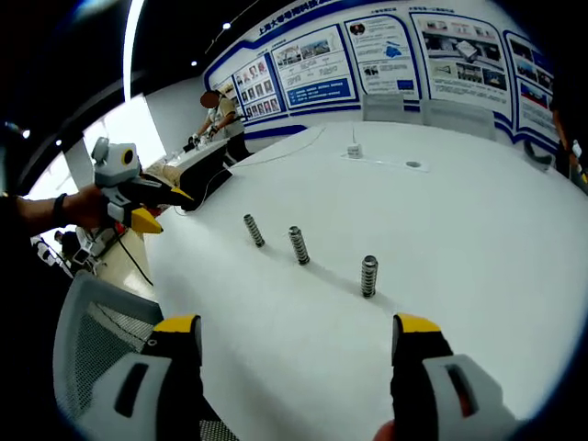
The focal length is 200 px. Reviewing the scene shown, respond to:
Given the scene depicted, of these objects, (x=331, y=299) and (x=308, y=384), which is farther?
(x=331, y=299)

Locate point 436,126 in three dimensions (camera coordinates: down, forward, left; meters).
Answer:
(-0.516, 0.693, -0.707)

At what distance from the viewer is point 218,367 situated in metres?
0.162

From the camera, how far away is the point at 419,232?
24.4cm

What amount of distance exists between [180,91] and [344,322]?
208.61 inches

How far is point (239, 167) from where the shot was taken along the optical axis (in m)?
0.730

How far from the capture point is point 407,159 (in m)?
0.442

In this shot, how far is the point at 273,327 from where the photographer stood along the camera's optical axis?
0.195 m

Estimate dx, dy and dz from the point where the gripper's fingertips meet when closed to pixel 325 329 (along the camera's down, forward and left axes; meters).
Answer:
(0.044, 0.055, -0.025)

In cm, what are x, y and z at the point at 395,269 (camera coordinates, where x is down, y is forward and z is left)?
(5.2, 21.2, -12.0)

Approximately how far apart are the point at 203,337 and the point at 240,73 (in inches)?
155.66

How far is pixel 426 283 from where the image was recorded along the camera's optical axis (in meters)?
0.183

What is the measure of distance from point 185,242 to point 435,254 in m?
0.478

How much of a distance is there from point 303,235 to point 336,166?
10.66 inches

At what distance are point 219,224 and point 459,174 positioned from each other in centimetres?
58.7

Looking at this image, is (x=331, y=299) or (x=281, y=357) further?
(x=331, y=299)

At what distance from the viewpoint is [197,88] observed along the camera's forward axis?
3393mm

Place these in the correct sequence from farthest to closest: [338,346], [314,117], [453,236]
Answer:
[314,117]
[453,236]
[338,346]

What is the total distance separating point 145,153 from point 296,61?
11.278 feet

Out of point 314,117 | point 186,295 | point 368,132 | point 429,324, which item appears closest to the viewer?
point 429,324

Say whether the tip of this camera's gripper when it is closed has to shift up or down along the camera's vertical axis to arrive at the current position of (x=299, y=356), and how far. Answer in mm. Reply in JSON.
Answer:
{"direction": "down", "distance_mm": 67}

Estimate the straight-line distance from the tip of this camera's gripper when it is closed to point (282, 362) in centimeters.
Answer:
8.4

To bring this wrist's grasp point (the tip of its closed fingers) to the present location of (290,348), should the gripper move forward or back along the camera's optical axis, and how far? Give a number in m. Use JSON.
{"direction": "forward", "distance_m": 0.045}

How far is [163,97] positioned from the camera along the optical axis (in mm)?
2884

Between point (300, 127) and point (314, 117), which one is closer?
point (314, 117)

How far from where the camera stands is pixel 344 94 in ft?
6.177

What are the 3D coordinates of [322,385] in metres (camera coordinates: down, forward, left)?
(0.145, 0.133, -0.022)
